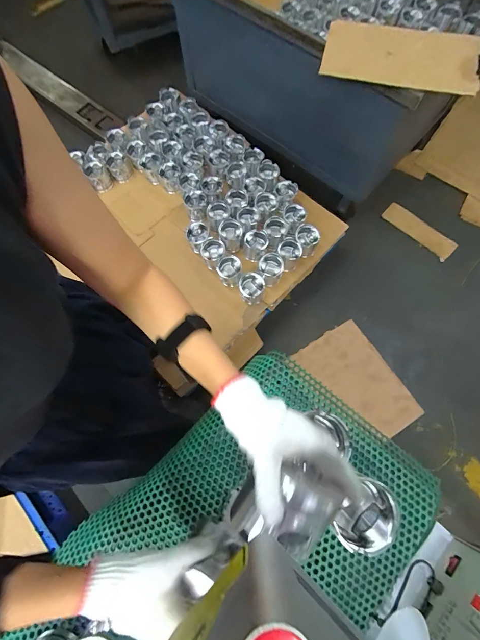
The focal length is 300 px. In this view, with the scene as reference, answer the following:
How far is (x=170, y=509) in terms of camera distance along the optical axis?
18.57 inches

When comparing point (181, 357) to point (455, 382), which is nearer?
point (181, 357)

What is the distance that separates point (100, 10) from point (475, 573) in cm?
241.0

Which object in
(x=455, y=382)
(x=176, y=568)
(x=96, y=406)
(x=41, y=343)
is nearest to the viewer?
(x=41, y=343)

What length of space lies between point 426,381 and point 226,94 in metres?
1.672

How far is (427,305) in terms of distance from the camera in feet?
5.157

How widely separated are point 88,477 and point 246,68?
1558mm

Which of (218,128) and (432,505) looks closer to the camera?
(432,505)

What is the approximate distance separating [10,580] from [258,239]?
3.599ft

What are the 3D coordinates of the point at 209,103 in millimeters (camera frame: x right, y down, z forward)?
(-153, -1076, 1518)

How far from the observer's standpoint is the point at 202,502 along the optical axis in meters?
0.472

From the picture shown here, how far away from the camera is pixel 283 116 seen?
1.364 metres

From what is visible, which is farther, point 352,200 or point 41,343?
point 352,200

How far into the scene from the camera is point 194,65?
1372mm

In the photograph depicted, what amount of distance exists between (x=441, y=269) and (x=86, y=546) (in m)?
1.763

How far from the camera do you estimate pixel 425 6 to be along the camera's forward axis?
1211mm

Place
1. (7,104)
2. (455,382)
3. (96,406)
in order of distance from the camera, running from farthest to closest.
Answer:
(455,382)
(96,406)
(7,104)

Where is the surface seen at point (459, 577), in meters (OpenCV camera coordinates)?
(0.314, 0.368, 0.419)

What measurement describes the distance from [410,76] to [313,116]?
0.438m

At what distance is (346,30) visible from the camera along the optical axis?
1013mm

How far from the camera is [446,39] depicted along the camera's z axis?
36.83 inches

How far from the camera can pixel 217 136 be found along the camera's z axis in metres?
1.310

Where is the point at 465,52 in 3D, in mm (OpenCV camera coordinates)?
(683, -809, 935)
